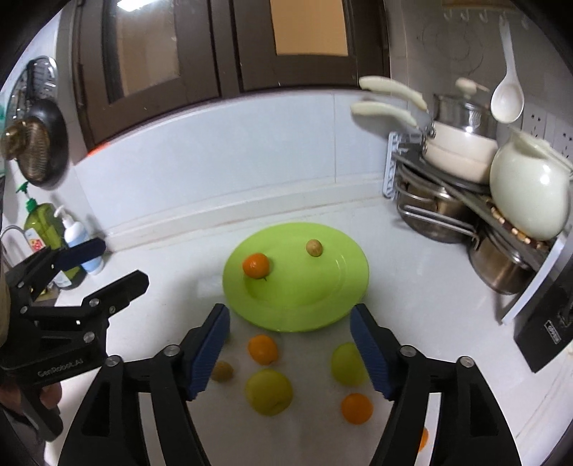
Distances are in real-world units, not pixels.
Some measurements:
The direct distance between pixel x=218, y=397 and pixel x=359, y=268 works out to 25.7 centimetres.
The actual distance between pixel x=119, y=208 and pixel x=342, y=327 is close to 50.6 centimetres.
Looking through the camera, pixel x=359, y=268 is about 31.1 centimetres away.
